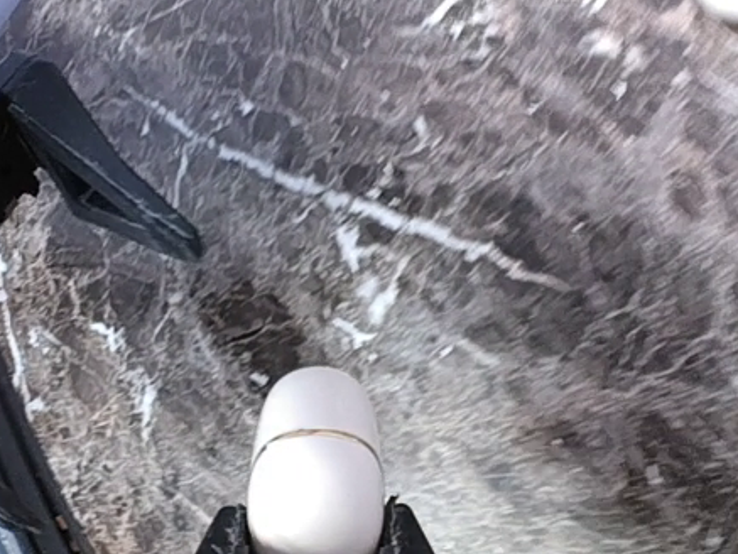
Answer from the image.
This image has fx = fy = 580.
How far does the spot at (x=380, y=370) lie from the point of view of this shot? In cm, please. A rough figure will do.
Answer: roughly 21 cm
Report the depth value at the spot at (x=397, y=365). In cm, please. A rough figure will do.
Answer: roughly 21 cm
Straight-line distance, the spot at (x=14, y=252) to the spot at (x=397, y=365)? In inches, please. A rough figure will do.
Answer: roughly 11 in
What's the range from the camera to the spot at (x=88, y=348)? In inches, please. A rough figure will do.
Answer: roughly 11 in
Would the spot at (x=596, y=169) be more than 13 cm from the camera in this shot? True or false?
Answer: true
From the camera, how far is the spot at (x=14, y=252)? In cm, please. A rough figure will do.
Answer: roughly 33 cm
